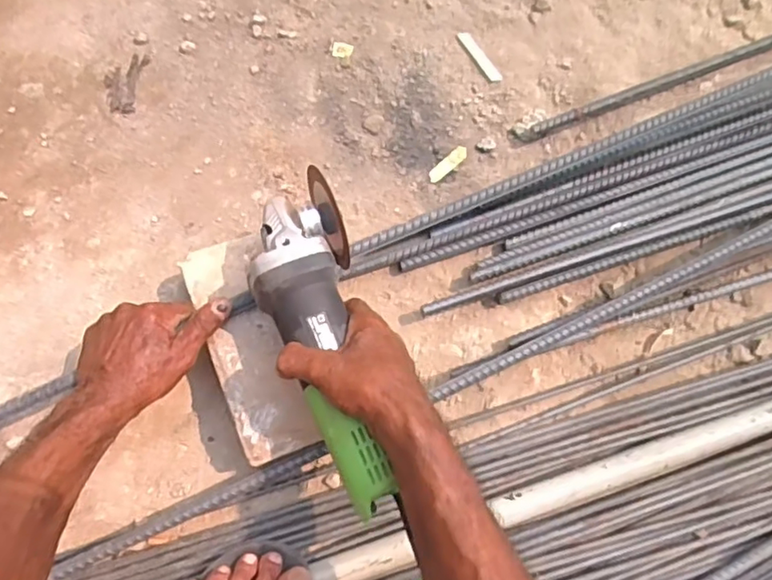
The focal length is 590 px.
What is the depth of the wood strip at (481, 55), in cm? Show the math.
Edges: (460, 32), (498, 82)
Physical size ≈ 7.5 cm
Apparent size = √((498 - 460)² + (82 - 32)²) = 63 px
Depth = focal length × physical size / apparent size = 590 × 7.5 / 63 = 70.2 cm
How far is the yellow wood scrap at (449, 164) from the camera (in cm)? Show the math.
Edges: (429, 181), (466, 148)
Physical size ≈ 5.7 cm
Apparent size = √((466 - 429)² + (181 - 148)²) = 50 px
Depth = focal length × physical size / apparent size = 590 × 5.7 / 50 = 67.3 cm
